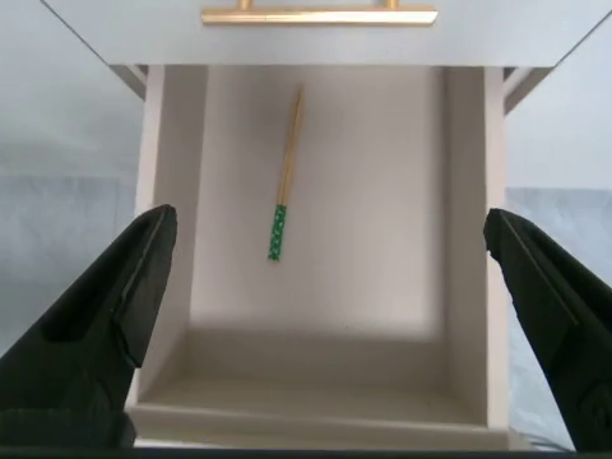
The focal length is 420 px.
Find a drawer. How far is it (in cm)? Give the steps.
Location: (487, 32)
Endpoints: (78, 33), (587, 33)
Apparent span = 587 - 78 = 509 px
True span ≈ 35.1 cm
Distance from the camera = focal length * true span / apparent span = 420 * 35.1 / 509 = 29.0 cm
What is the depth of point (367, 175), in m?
0.550
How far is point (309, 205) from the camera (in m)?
0.557
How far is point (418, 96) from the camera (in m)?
0.535
